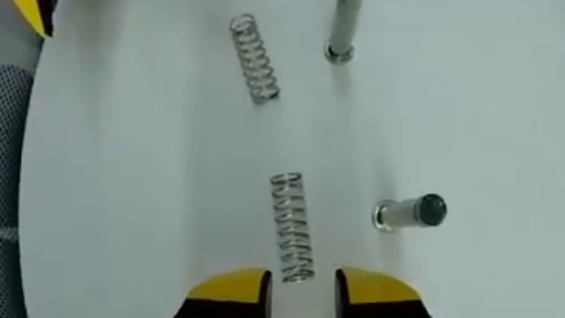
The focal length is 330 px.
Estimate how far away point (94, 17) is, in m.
0.197
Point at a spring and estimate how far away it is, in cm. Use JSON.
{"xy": [292, 225], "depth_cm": 15.2}
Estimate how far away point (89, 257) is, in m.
0.147
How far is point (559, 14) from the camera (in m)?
0.197
